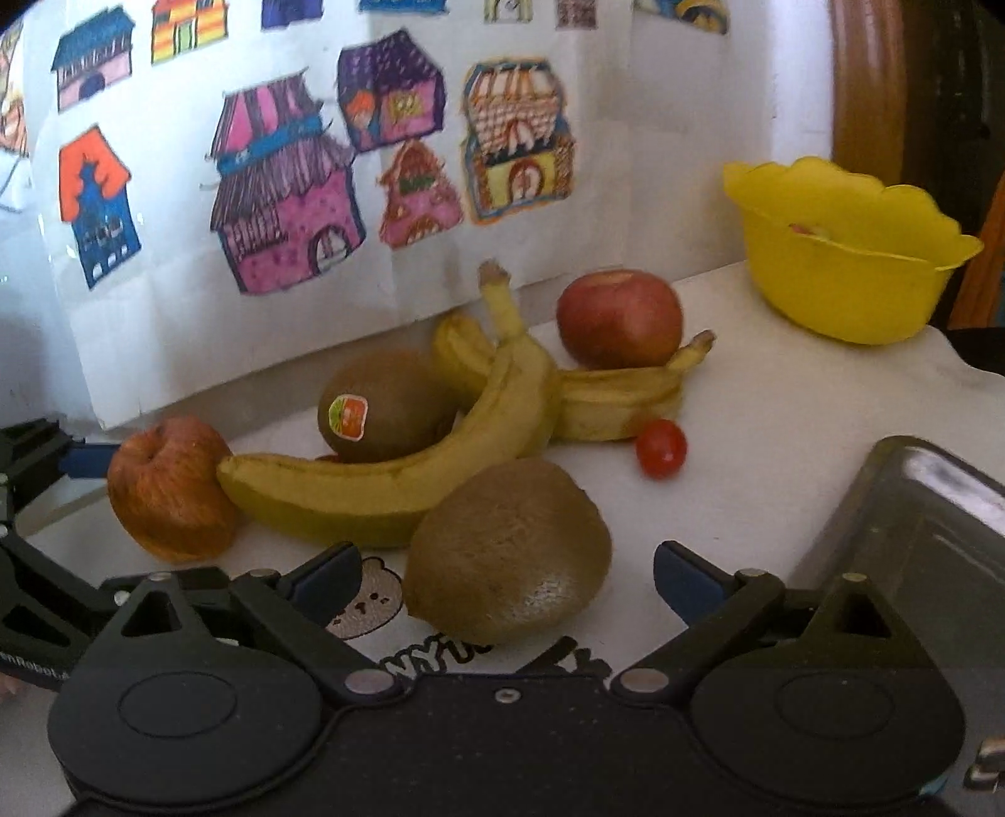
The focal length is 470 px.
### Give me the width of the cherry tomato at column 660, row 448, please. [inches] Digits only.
0.9

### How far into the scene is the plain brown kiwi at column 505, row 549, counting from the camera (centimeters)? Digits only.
13.1

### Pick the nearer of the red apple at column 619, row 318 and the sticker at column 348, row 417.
sticker

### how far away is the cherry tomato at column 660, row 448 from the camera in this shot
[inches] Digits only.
7.7

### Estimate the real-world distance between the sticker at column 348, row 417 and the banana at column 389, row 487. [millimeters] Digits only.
42

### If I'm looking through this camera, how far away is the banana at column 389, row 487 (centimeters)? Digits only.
16.7

